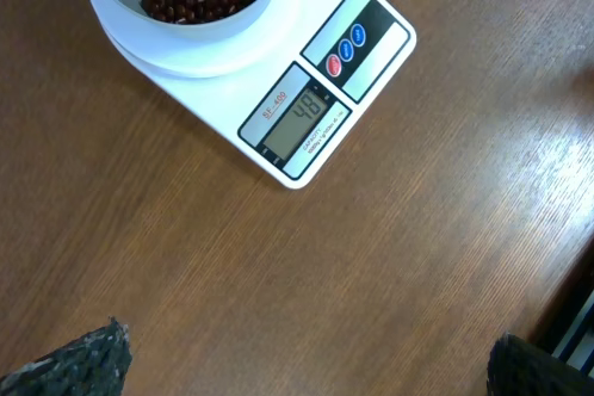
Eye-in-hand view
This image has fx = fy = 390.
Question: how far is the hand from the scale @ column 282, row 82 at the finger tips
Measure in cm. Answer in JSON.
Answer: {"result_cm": 22.4}

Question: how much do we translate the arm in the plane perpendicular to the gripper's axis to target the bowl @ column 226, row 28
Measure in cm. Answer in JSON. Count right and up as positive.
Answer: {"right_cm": -5.3, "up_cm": 7.1}

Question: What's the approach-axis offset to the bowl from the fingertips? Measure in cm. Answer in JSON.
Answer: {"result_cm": 18.7}

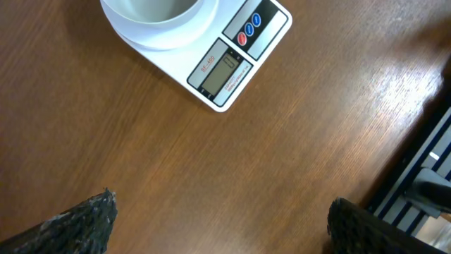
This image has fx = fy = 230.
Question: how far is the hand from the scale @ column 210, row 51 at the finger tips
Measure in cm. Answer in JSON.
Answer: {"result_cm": 22.4}

